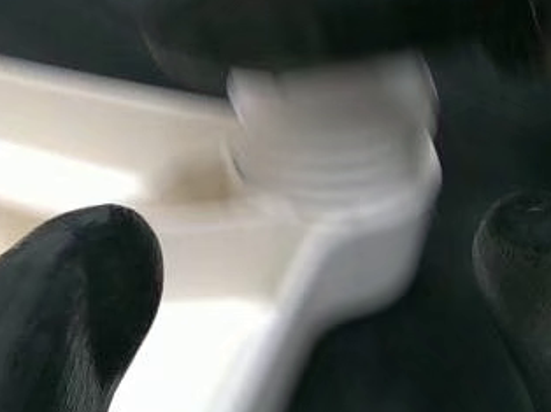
estimated depth of the blurred threaded socket at <327, 141> ... 6.4 in
foreground pick, the point at <230, 340> vs the point at <306, 21> ... The point at <306, 21>
depth of the point at <299, 142> ... 6.5 in
